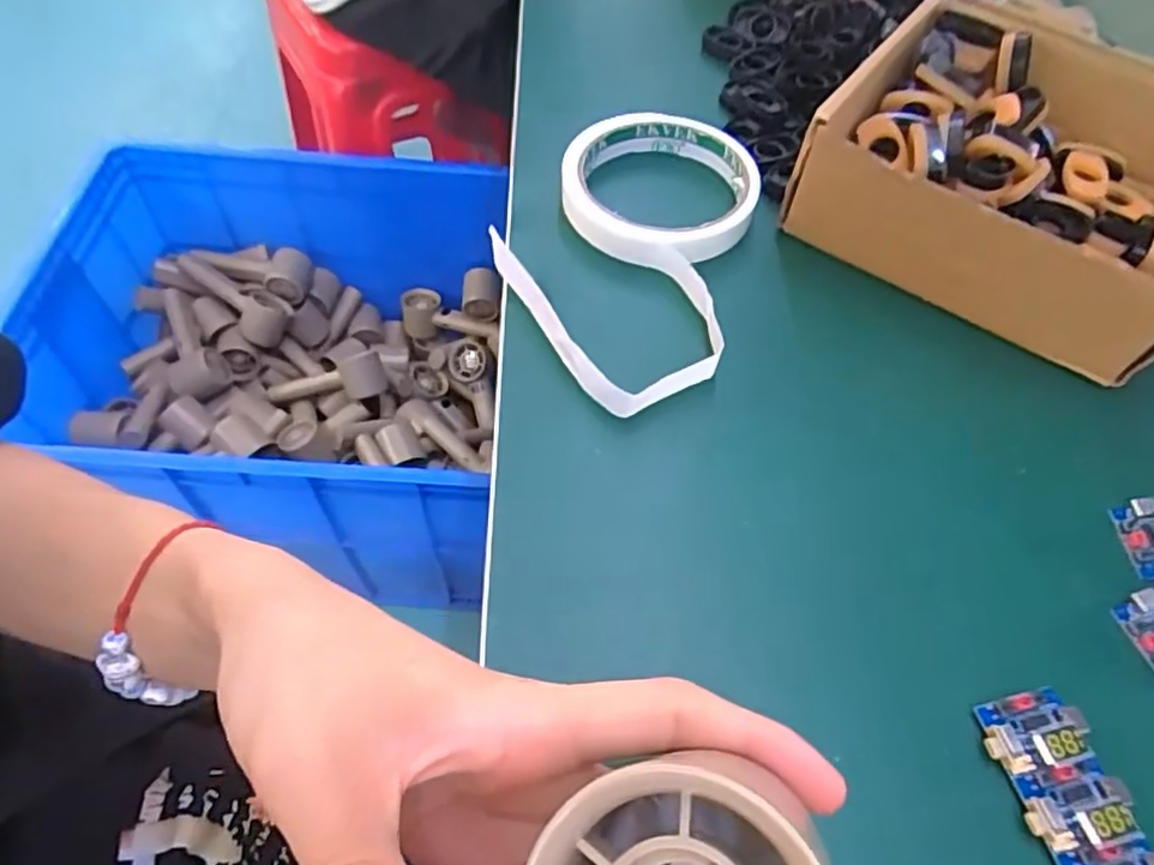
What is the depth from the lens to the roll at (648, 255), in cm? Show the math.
Edges: (624, 114), (624, 420)
Physical size across the view ~ 13.7 cm
Apparent size = 420 - 114 = 306 px
Focal length ~ 730 px
Distance from the camera = focal length * physical size / apparent size = 730 * 13.7 / 306 = 32.7 cm
